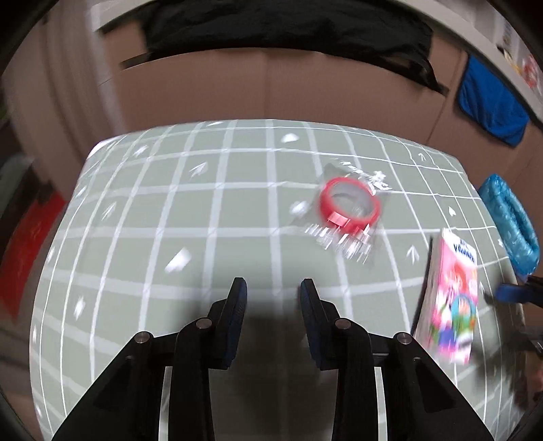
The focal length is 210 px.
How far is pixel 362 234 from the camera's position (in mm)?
161

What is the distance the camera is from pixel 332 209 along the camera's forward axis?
6.02 inches

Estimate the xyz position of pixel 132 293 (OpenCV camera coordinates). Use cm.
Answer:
(-10.2, 4.7, 12.3)

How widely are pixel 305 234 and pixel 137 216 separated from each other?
0.148m

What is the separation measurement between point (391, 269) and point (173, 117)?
24.99 inches

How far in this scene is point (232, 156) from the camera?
0.204 meters

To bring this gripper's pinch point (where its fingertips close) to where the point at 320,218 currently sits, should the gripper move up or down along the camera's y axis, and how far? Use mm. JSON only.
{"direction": "up", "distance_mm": 44}

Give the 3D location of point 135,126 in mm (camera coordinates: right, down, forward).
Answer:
(-458, -345, 523)

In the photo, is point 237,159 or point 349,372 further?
point 237,159

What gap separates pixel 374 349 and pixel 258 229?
0.386 ft

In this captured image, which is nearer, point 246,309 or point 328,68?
point 246,309

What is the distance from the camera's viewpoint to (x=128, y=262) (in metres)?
0.136

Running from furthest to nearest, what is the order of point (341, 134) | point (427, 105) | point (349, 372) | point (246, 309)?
point (427, 105) → point (341, 134) → point (246, 309) → point (349, 372)

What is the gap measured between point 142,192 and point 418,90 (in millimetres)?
572

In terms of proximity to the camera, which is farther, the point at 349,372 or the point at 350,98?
the point at 350,98

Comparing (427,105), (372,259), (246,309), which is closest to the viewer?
(246,309)

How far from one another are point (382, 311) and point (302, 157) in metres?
0.163

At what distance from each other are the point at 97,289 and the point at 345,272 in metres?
0.197

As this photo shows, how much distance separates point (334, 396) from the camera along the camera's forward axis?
0.093m

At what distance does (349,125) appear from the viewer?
1.476 ft

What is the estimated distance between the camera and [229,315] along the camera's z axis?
0.086m

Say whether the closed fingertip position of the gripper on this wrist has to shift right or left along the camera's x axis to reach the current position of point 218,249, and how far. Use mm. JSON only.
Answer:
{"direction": "left", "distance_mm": 39}

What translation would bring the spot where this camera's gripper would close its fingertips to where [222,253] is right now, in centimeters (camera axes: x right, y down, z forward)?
(-3.6, -1.7, 1.6)

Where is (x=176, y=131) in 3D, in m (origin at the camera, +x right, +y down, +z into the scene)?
(-0.129, -0.131, 0.237)

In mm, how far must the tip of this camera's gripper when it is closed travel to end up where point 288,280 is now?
13

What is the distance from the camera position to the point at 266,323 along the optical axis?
0.396ft

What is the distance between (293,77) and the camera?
37.9 centimetres
